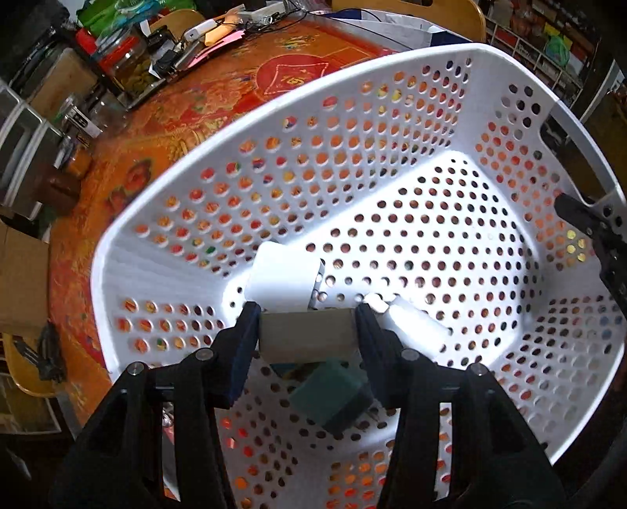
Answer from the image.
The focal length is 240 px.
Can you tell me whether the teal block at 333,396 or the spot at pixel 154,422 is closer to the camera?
The spot at pixel 154,422 is nearer.
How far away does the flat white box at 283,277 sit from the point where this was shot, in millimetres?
Its depth is about 172 millimetres.
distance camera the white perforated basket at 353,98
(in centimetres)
10.8 centimetres, roughly.
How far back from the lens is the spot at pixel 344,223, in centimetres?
20.1 centimetres or so.
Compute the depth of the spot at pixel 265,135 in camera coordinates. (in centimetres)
I'd say 10.7 centimetres.
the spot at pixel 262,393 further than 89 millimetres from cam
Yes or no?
Yes
